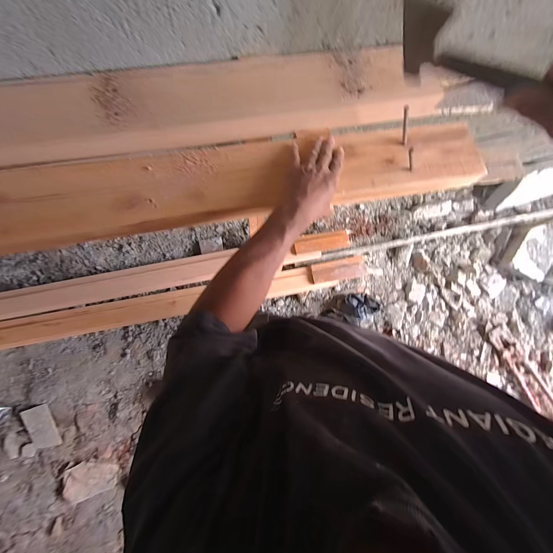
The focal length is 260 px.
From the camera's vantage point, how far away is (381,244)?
1309 mm

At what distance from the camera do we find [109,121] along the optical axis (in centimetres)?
37.0

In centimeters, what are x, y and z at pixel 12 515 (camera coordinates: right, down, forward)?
(-118.0, 107.2, 115.8)

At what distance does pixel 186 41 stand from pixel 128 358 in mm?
1250

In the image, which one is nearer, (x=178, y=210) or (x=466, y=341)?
(x=178, y=210)

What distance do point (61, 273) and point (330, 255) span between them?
123.7cm

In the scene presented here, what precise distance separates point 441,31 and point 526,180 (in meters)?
1.542

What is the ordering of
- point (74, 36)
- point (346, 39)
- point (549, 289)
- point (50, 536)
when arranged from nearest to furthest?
point (74, 36) < point (346, 39) < point (50, 536) < point (549, 289)

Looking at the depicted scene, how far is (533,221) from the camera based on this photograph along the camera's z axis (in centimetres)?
134.6

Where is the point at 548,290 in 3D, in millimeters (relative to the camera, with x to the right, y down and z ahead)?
(1437, 73, 1367)

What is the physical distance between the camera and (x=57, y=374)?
1.188 m

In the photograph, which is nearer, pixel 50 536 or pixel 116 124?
pixel 116 124

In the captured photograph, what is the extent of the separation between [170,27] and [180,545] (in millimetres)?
548

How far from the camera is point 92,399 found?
3.949 feet

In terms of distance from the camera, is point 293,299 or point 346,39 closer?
point 346,39

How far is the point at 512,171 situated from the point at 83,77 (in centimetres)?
78.1

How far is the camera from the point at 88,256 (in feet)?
3.776

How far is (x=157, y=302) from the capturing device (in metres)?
1.221

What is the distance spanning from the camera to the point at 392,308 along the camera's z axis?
132.0cm

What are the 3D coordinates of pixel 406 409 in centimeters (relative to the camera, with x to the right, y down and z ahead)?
(10.6, 10.9, 21.2)

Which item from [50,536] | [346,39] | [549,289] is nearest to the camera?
[346,39]

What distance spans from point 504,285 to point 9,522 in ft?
8.699

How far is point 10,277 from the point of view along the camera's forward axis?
1.137 meters
